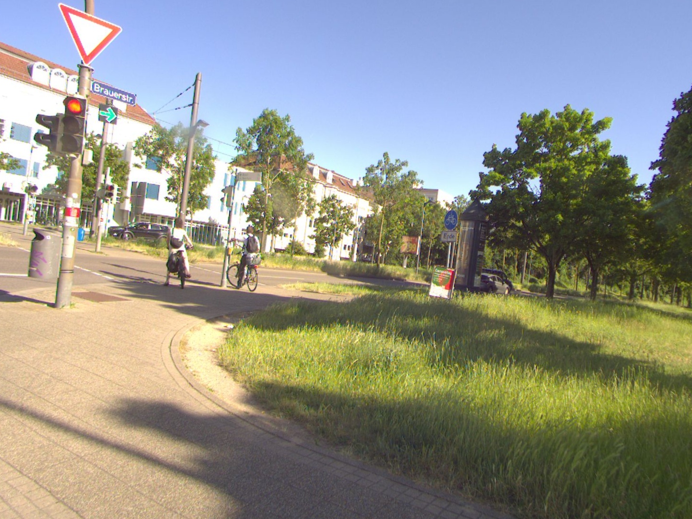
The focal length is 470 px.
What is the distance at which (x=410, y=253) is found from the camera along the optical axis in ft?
247

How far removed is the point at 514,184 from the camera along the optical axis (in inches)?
1083

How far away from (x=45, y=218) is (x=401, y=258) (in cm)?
4868

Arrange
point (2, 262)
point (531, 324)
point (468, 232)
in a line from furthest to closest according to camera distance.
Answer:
point (468, 232)
point (2, 262)
point (531, 324)

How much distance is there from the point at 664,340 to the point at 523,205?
1238cm

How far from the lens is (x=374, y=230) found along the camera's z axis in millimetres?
47452

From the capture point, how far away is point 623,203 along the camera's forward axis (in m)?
23.6

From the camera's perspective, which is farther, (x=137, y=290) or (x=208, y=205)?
(x=208, y=205)

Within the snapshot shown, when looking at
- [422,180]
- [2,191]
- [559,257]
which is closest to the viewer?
[559,257]

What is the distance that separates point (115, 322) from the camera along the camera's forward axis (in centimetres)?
724

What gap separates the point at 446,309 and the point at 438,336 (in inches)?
125

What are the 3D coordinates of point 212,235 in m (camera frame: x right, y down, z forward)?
(-17.59, -3.11, 65.08)

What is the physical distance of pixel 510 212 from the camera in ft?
85.3

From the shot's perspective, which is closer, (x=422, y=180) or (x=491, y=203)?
(x=491, y=203)

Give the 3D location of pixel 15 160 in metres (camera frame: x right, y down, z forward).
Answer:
(-33.05, -9.56, 51.18)

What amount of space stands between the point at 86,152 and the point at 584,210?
897 inches

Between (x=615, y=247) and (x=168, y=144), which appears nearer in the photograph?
(x=615, y=247)

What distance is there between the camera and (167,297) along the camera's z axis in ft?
34.8

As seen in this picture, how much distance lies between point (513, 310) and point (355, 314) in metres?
5.98

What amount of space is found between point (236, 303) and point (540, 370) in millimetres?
6878

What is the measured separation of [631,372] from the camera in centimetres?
721

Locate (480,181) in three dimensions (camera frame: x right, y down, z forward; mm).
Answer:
(7639, -4219, 26039)

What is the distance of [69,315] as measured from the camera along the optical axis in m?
7.36
